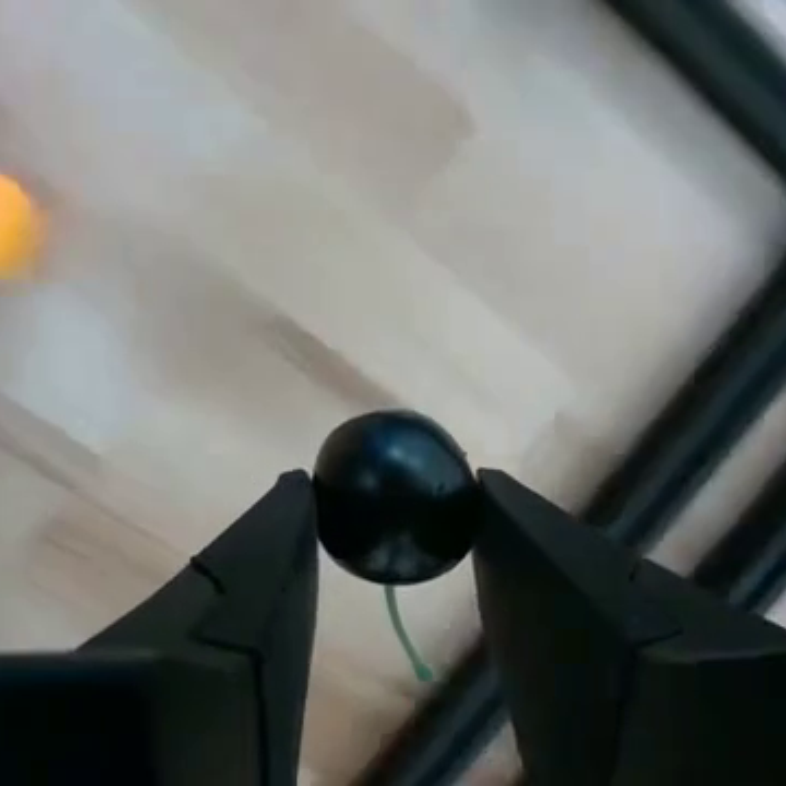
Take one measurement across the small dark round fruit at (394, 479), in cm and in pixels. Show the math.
Real size: about 2.5 cm
Endpoints: (389, 412), (404, 584)
Size in the image = sqrt((404 - 389)^2 + (584 - 412)^2) = 173 px
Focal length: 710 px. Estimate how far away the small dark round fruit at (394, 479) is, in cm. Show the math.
Depth = focal length * real size / size in the image = 710 * 2.5 / 173 = 10.3 cm
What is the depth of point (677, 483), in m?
0.24
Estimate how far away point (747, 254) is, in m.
0.25
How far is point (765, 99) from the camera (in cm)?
22.8
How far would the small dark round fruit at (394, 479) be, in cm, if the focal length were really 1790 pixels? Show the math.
Depth = focal length * real size / size in the image = 1790 * 2.5 / 173 = 25.9 cm
